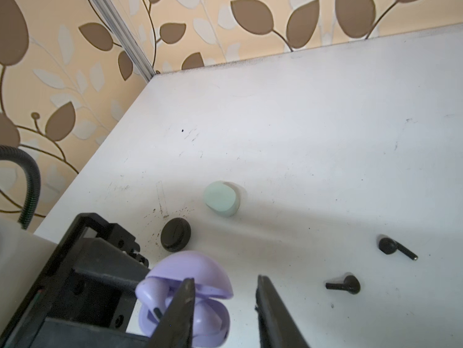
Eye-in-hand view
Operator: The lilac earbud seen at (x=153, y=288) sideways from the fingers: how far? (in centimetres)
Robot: left 3.6
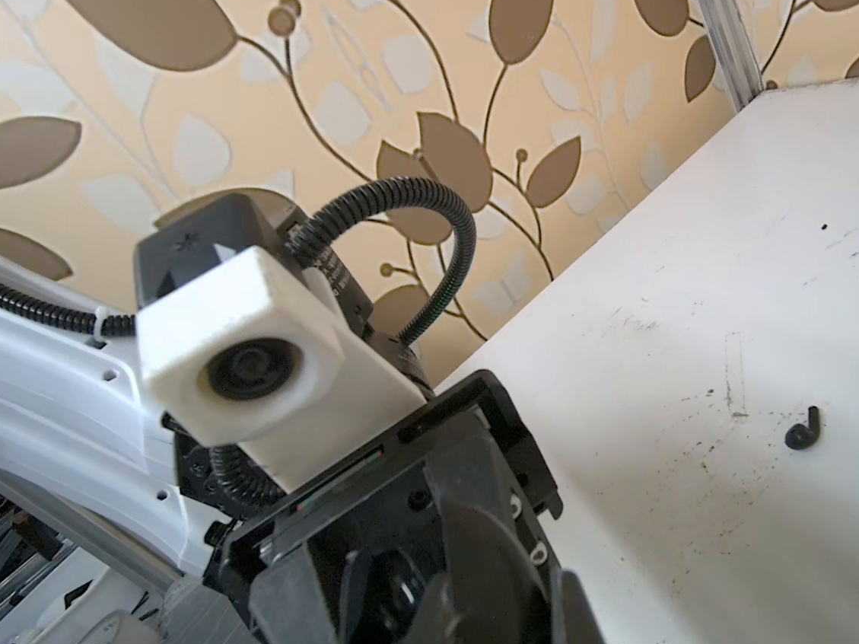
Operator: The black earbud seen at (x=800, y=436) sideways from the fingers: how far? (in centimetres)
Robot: right 19.0
